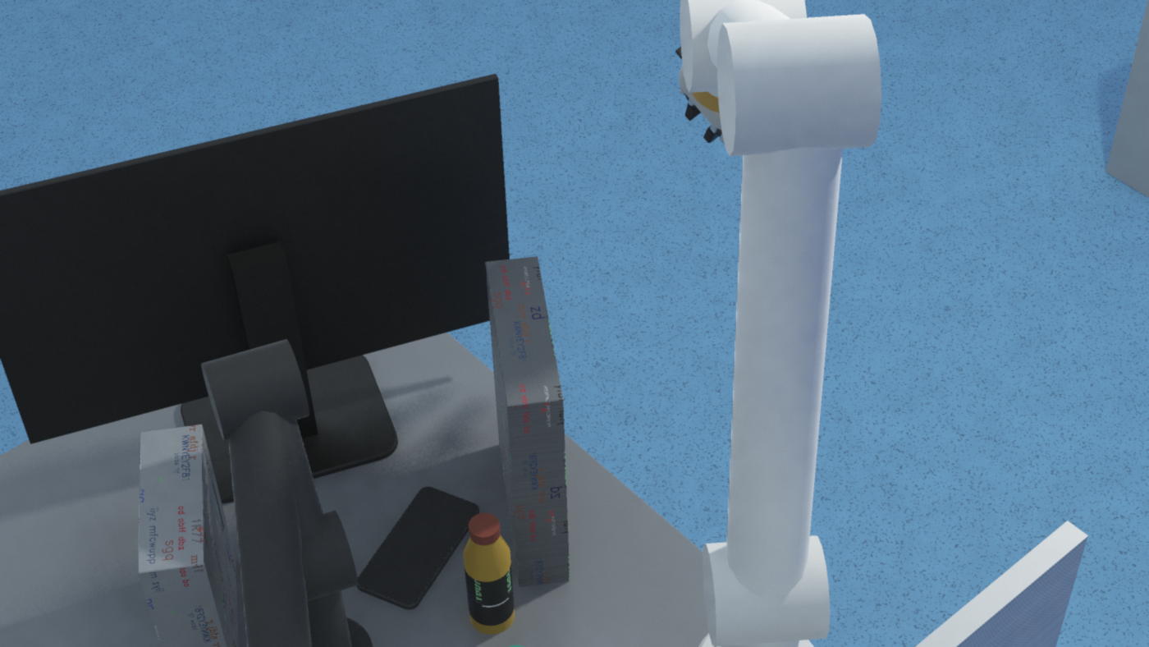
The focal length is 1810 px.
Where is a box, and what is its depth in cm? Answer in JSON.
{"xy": [529, 419], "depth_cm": 170.0}
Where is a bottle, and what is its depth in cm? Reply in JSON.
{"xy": [488, 576], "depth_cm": 177.1}
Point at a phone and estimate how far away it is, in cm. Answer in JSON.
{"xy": [417, 548], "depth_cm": 190.9}
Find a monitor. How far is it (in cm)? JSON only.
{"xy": [255, 268], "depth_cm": 182.6}
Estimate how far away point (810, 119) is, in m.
1.280
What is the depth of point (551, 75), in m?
3.861
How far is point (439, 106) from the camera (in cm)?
180.3
